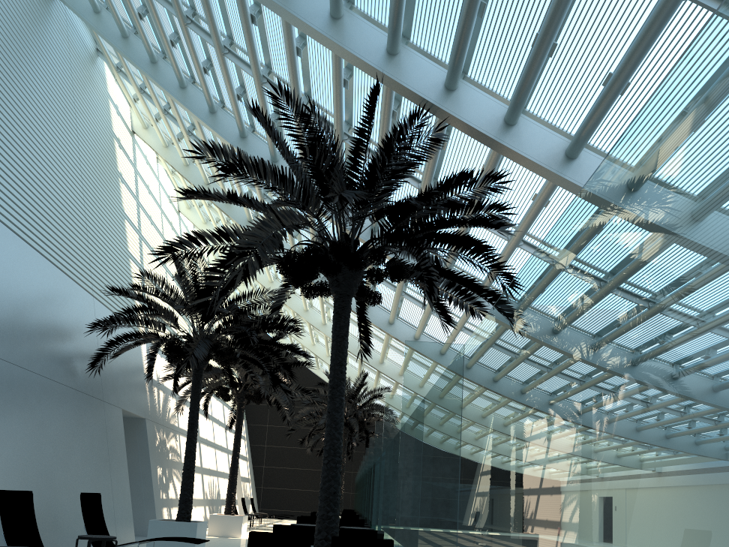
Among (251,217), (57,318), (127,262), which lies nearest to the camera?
(57,318)

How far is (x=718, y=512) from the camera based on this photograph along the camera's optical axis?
1517mm

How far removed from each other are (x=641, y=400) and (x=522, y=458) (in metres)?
1.42

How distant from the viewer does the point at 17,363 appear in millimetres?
11109

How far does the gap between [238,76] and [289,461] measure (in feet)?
89.9

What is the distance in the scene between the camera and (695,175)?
6.22 feet

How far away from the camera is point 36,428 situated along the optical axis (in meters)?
11.2

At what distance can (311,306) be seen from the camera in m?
28.0

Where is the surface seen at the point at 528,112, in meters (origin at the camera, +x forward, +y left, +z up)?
(9.66, -2.29, 2.20)

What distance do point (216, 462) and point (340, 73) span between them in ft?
65.6

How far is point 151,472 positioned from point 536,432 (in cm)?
1646

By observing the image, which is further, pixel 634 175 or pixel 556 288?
pixel 556 288

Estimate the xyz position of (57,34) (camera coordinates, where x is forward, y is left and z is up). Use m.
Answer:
(17.16, 7.42, 5.65)

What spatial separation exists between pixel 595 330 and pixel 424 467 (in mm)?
3008

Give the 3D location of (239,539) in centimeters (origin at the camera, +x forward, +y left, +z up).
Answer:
(1797, 364, -763)

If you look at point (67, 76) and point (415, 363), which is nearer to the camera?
point (415, 363)

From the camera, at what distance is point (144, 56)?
16875 mm

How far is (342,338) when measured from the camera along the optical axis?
29.4 feet

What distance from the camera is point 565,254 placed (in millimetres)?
2996

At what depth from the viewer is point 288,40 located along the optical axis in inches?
443

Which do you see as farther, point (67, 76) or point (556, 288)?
point (67, 76)

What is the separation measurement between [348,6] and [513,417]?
7997 millimetres

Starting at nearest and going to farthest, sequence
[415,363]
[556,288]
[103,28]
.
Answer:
[556,288], [415,363], [103,28]
